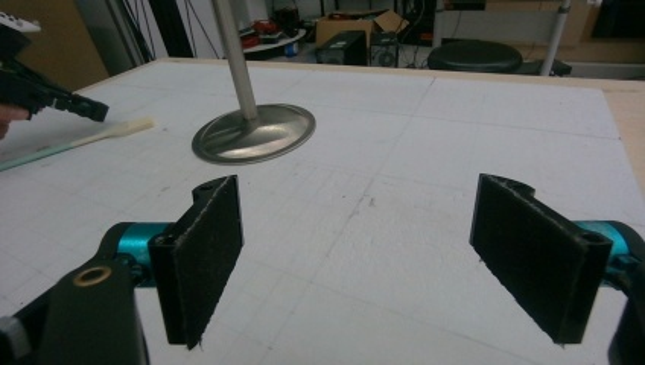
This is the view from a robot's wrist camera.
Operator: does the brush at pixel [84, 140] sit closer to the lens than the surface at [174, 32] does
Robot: yes
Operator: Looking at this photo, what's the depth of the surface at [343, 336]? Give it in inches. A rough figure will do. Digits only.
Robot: 7
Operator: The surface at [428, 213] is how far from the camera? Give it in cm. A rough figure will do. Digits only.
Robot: 25
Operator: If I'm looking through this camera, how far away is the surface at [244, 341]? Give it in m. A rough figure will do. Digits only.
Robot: 0.19
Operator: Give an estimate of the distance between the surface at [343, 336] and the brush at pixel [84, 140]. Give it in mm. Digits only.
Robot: 427
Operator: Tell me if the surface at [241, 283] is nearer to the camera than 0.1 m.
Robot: no
